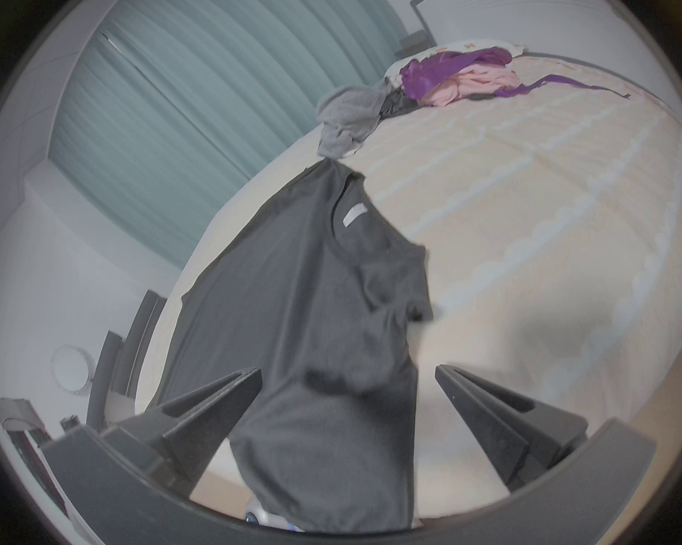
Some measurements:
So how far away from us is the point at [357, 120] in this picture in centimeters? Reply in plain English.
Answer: About 36.2 centimeters.
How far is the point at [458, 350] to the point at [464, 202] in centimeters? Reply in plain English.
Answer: Around 12.7 centimeters, point to point.
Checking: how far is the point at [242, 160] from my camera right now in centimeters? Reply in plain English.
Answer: I'd estimate 134.8 centimeters.
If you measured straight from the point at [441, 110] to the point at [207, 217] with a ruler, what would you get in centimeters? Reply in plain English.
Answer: Just about 211.6 centimeters.
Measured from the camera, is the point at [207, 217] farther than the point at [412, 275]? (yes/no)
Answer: Yes.
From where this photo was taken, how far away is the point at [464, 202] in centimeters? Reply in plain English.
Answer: The depth is 14.7 centimeters.
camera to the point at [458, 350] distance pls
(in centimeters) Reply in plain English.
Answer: I'd estimate 9.6 centimeters.
